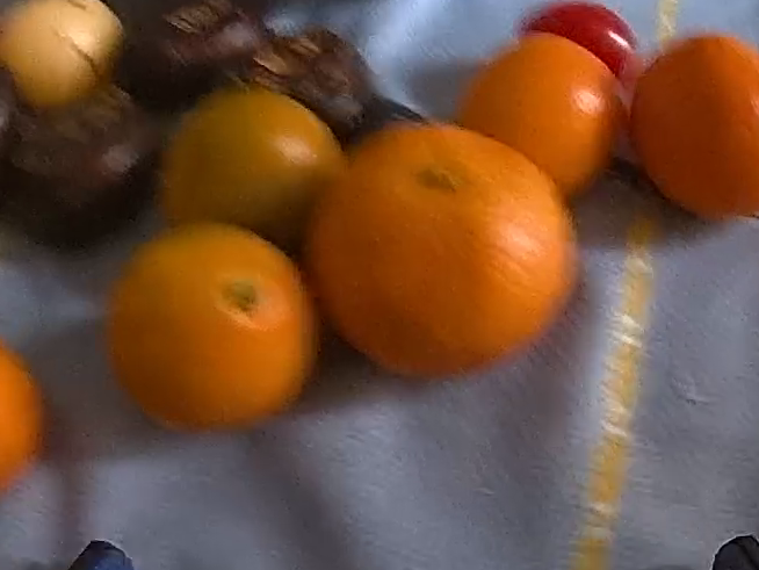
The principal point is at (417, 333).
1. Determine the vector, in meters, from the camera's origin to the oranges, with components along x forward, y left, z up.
(0.115, -0.002, 0.016)
